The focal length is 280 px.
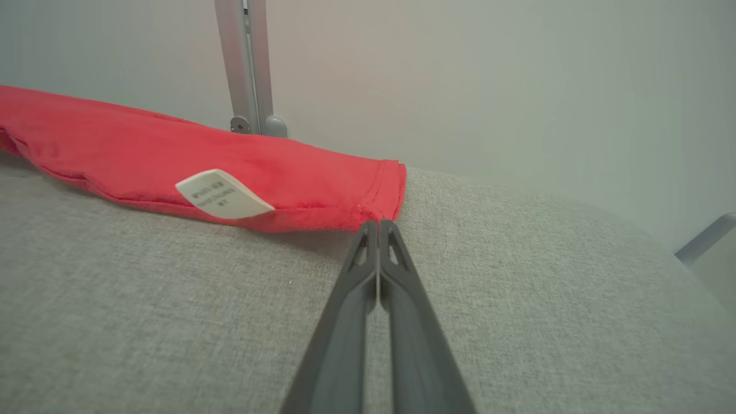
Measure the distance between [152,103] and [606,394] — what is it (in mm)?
678

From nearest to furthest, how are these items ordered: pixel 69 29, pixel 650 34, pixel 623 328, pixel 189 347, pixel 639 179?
1. pixel 189 347
2. pixel 623 328
3. pixel 650 34
4. pixel 69 29
5. pixel 639 179

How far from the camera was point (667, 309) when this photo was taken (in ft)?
0.558

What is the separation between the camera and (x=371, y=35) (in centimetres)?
41.7

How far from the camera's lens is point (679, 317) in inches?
6.56

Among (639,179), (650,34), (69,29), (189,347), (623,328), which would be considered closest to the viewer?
(189,347)

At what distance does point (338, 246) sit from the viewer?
159mm

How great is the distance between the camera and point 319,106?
49.4 centimetres

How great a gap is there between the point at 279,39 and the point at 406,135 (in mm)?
256

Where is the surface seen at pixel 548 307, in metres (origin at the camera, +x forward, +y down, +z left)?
(0.152, 0.055, -0.098)

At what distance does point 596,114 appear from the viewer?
45.4 cm

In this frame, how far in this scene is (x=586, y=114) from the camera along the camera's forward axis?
45.4cm

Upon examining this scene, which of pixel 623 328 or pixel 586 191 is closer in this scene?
pixel 623 328

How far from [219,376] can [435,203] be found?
0.163m

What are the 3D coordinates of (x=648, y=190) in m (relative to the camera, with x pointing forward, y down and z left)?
(0.528, -0.031, -0.541)

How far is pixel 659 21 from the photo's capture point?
1.195ft

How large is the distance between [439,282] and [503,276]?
1.64 inches

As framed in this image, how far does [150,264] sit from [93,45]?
55.0 cm

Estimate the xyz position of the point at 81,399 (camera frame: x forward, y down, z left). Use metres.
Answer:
(0.088, 0.064, 0.095)

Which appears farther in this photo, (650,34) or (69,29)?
(69,29)

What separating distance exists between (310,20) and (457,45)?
0.723ft

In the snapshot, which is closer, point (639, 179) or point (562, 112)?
point (562, 112)

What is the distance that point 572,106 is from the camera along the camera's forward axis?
450 mm
